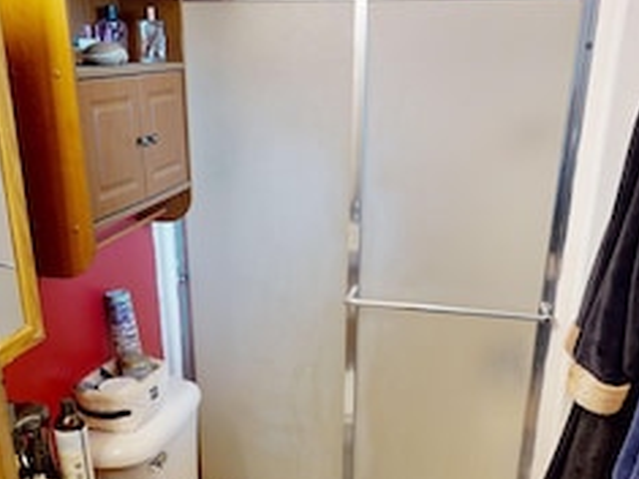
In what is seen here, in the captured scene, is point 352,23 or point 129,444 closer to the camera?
point 129,444

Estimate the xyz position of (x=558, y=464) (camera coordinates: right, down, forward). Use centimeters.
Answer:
(56, 54, 161)

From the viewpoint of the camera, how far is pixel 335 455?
8.06 ft

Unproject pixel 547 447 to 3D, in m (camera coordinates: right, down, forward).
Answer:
(0.71, 0.65, 2.12)

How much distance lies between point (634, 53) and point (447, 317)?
90 centimetres

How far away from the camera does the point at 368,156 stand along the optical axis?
2196 millimetres

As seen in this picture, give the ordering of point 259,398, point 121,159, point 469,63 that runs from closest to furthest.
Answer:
point 121,159
point 469,63
point 259,398

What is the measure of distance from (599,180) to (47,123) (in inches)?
52.8

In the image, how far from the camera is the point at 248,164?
2284mm

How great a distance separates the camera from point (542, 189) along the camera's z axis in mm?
2096

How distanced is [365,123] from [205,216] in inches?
24.1

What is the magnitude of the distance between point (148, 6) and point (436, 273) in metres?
1.13

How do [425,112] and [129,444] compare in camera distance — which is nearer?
[129,444]

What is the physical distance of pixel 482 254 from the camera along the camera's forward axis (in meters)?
2.18

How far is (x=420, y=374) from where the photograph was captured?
2317 mm

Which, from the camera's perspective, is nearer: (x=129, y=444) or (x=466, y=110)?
(x=129, y=444)

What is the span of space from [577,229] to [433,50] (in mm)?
653

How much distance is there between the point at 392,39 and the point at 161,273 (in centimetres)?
103

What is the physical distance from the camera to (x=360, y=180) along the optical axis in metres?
2.21

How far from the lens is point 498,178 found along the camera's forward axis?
83.3 inches

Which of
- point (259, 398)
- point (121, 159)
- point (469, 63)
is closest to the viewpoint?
point (121, 159)

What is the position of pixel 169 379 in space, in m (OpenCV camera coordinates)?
(-0.44, 0.42, 2.00)

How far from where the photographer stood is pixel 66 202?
51.4 inches
